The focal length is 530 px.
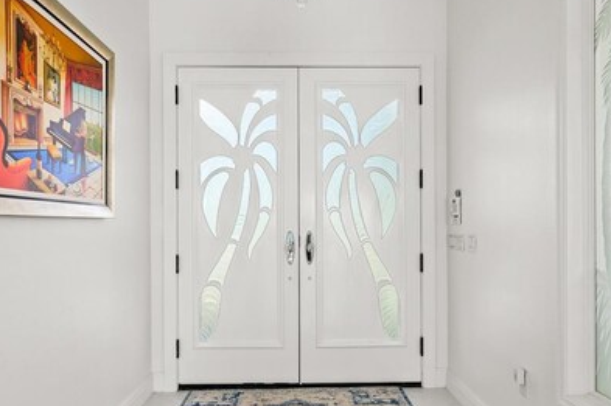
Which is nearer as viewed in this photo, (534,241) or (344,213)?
(534,241)

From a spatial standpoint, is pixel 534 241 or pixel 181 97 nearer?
pixel 534 241

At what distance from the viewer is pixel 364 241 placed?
11.3ft

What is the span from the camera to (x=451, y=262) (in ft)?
11.1

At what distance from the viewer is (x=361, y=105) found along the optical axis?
3479 mm

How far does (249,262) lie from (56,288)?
149 centimetres

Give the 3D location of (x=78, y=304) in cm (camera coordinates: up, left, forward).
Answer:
(-44, 98, 226)

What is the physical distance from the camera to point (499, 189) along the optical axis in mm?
2592

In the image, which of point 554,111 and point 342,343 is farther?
point 342,343

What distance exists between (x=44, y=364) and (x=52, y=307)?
8.5 inches

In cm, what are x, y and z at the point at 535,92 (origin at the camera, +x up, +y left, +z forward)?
(45, -95, 221)

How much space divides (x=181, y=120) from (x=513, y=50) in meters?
2.03

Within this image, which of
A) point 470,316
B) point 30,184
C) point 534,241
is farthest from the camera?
point 470,316

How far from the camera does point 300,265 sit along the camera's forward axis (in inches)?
134

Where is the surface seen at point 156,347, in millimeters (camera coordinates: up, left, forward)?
(-939, 967, 3381)

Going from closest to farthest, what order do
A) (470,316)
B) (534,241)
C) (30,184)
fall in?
(30,184), (534,241), (470,316)

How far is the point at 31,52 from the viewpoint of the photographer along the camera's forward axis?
1.88 metres

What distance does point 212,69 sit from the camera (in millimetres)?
3481

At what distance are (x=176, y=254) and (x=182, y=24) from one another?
1491 millimetres

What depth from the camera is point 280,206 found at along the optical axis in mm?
3425

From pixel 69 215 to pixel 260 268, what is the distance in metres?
1.50

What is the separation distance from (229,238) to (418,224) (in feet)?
4.07

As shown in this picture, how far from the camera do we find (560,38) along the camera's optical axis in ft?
6.56
